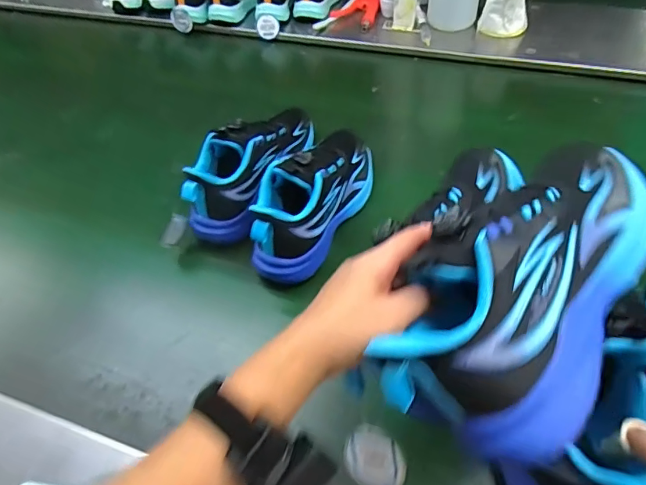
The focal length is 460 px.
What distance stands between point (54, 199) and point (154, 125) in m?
0.248

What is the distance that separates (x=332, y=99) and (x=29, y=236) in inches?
27.29

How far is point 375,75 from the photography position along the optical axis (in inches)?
39.68

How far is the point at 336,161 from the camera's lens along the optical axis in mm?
591

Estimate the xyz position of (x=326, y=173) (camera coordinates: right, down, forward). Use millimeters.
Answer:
(4, -82, 554)

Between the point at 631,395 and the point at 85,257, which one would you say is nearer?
the point at 631,395

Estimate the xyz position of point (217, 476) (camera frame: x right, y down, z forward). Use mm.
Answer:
(-55, 122, 243)

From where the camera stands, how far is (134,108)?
36.84 inches

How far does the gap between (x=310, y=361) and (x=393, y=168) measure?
950 mm

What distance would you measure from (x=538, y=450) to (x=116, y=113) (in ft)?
3.035

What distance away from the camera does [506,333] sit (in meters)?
0.265

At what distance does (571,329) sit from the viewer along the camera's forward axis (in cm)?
28.1

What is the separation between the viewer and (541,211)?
30.3 cm

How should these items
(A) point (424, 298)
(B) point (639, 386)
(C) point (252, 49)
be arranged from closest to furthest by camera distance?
(A) point (424, 298) → (B) point (639, 386) → (C) point (252, 49)

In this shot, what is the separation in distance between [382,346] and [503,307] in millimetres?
74

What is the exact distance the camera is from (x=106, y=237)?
3.199 ft

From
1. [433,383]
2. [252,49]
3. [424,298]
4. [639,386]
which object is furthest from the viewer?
[252,49]

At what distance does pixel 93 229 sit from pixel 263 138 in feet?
1.847

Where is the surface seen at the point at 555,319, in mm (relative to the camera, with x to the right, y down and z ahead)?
(138, 46, 276)

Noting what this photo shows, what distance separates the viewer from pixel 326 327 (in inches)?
11.14

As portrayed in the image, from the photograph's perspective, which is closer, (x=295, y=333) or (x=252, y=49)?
(x=295, y=333)

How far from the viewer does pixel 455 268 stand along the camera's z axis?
0.286 metres

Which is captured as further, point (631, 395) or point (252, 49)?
point (252, 49)
